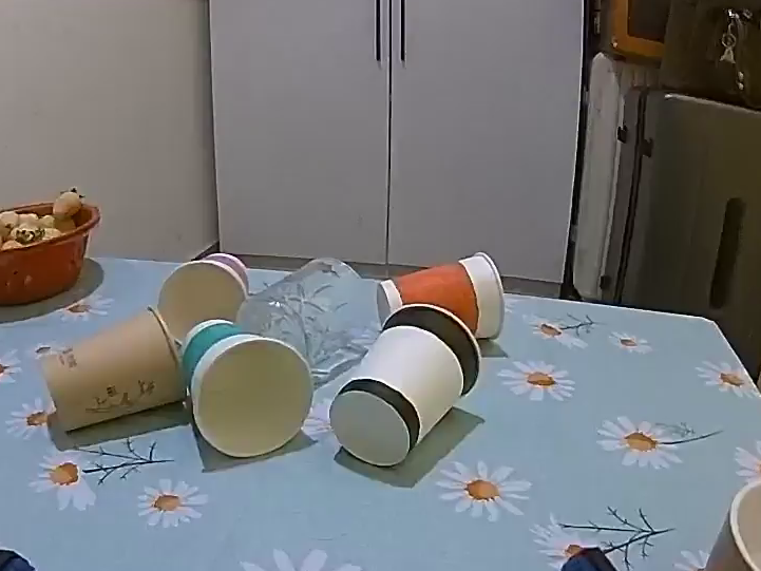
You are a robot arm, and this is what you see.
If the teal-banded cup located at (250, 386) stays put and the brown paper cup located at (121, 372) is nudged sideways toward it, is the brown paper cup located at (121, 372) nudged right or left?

Right.

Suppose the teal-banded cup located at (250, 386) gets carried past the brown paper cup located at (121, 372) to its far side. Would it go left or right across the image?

Left.

